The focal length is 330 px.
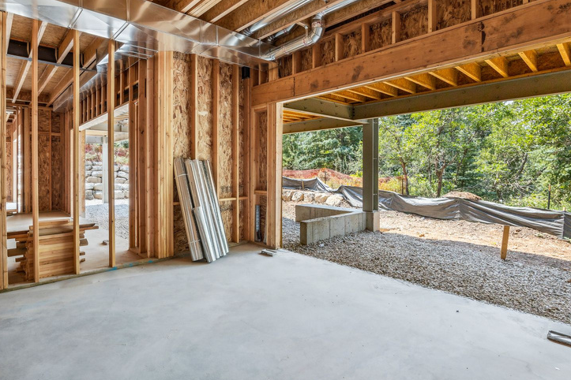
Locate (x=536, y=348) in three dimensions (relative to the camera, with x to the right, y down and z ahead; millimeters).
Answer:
(1966, 1237, 2798)

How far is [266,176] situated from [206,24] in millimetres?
2563

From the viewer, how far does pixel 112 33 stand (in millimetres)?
3925

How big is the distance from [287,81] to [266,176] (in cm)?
163

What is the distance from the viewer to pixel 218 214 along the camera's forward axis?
17.2 feet

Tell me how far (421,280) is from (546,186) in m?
9.70

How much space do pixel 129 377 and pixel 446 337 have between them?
2.47m

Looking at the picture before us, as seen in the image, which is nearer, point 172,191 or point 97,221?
point 172,191

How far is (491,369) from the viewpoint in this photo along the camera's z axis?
247 cm

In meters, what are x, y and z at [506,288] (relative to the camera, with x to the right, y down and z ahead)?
(2.69, 1.19, 4.29)

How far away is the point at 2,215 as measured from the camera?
3.56 meters

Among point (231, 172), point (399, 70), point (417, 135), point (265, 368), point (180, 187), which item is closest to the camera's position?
point (265, 368)

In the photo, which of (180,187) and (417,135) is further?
(417,135)

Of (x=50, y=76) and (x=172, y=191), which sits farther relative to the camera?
(x=50, y=76)

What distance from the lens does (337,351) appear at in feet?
8.57

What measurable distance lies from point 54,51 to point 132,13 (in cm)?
326

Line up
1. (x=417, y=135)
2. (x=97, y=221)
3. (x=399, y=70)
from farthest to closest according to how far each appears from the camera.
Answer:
1. (x=417, y=135)
2. (x=97, y=221)
3. (x=399, y=70)

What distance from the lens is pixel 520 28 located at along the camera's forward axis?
3.13 meters

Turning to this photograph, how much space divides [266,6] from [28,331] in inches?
166

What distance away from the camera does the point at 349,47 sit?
4.52 m

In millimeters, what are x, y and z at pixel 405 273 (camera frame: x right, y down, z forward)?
(1636, 1135, 4736)

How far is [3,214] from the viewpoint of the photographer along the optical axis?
3570mm

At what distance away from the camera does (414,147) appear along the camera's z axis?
15.0 m
